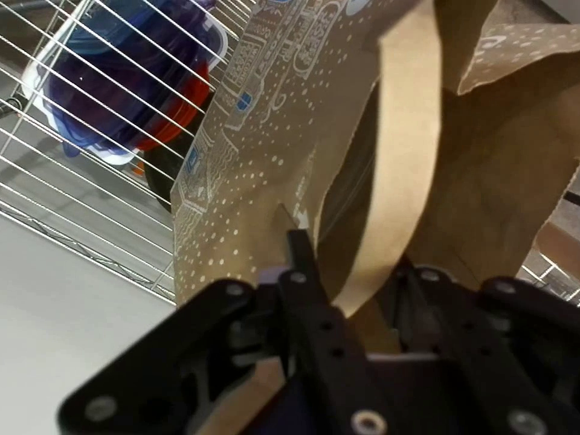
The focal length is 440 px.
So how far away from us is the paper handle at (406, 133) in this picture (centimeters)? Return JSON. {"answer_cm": 12.8}
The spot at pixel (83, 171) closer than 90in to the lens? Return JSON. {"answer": true}
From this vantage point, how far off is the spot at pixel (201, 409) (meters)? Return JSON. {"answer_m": 0.102}
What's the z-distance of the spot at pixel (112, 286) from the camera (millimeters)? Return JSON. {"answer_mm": 742}
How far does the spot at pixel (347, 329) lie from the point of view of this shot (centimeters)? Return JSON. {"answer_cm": 9.8}
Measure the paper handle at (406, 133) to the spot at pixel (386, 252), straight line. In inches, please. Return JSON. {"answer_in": 1.5}
